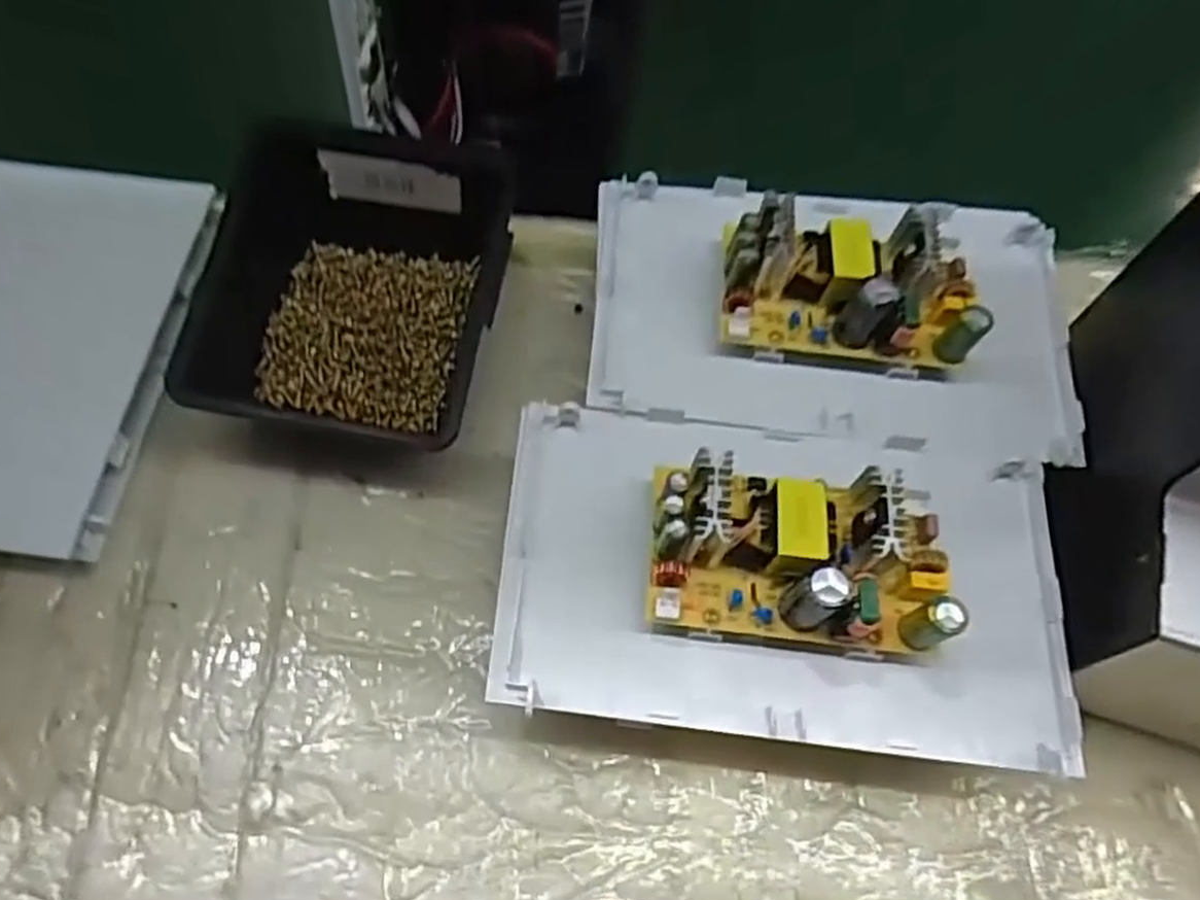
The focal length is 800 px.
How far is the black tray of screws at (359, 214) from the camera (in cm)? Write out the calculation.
Endpoints: (209, 255), (497, 307)
True size ≈ 13.1 cm
Size in the image = √((497 − 209)² + (307 − 255)²) = 293 px
Distance = focal length × true size / size in the image = 800 × 13.1 / 293 = 35.8 cm
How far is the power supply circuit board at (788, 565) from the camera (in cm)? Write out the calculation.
Endpoints: (648, 577), (968, 612)
True size ≈ 11.1 cm
Size in the image = √((968 − 648)² + (612 − 577)²) = 322 px
Distance = focal length × true size / size in the image = 800 × 11.1 / 322 = 27.6 cm
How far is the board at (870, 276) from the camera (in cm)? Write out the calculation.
Endpoints: (721, 293), (994, 317)
True size ≈ 11.1 cm
Size in the image = √((994 − 721)² + (317 − 293)²) = 274 px
Distance = focal length × true size / size in the image = 800 × 11.1 / 274 = 32.4 cm
